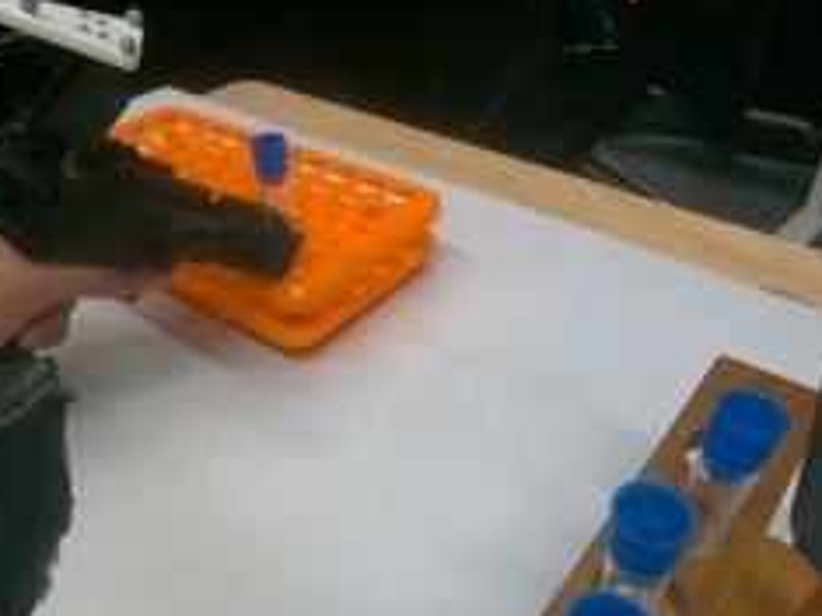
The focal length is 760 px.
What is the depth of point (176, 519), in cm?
31.6
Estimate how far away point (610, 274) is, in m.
0.441
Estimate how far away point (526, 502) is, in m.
0.315
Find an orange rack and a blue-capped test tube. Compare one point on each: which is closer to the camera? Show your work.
Orange rack: at (365, 215), depth ~ 41.9 cm
Blue-capped test tube: at (746, 428), depth ~ 17.2 cm
Compare the depths: 17.2 < 41.9
Closer: blue-capped test tube
